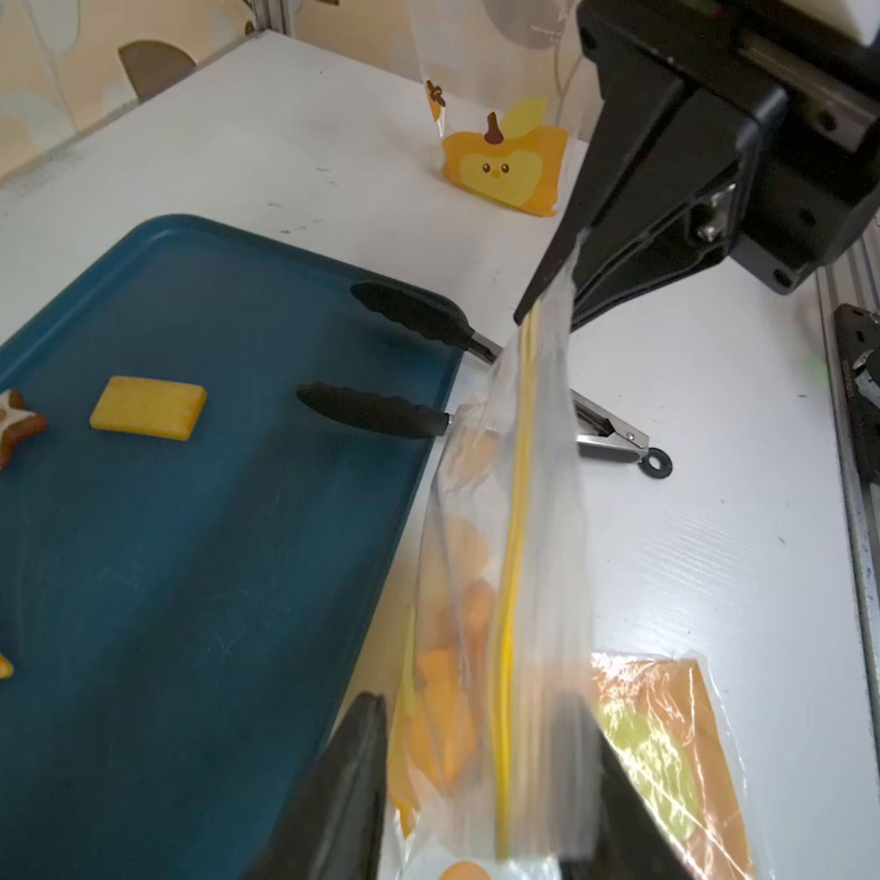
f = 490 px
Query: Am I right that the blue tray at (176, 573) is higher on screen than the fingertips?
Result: yes
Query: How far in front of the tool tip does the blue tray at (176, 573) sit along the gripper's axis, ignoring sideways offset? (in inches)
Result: ~5.3 inches
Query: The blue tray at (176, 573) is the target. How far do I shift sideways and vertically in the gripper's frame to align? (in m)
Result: left 0.152 meters; down 0.086 meters
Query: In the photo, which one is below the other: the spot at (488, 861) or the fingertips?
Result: the spot at (488, 861)
